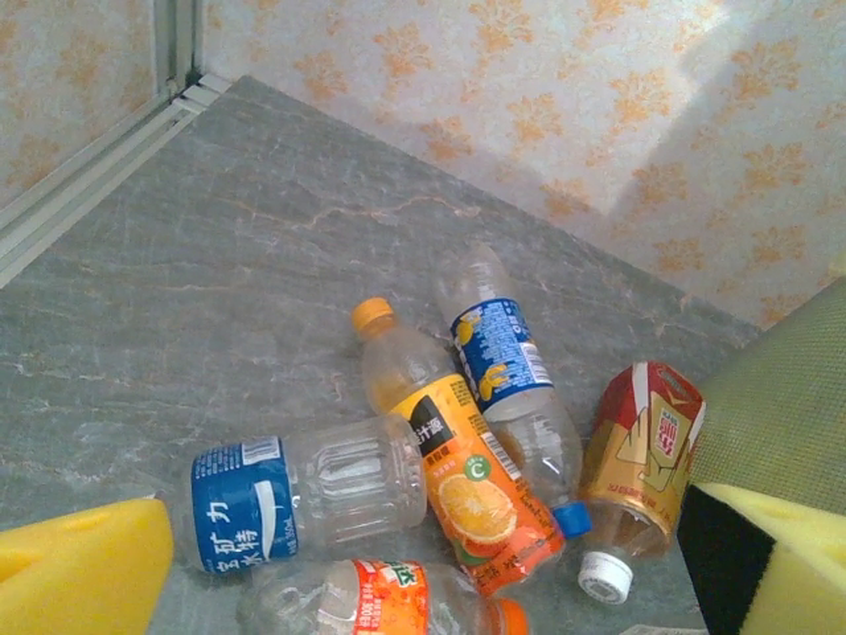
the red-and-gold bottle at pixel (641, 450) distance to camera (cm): 35.9
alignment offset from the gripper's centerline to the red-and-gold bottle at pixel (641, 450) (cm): 15.2 right, then 16.7 down
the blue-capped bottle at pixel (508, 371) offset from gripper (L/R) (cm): 6.0 right
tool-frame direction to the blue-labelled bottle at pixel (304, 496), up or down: down
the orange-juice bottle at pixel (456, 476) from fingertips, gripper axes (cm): 2.0 right, then 14.9 down, then 17.1 forward
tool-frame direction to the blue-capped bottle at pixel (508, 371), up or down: down
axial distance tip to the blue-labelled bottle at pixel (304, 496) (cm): 12.9
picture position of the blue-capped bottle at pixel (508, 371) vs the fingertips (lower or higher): higher
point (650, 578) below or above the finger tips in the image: below
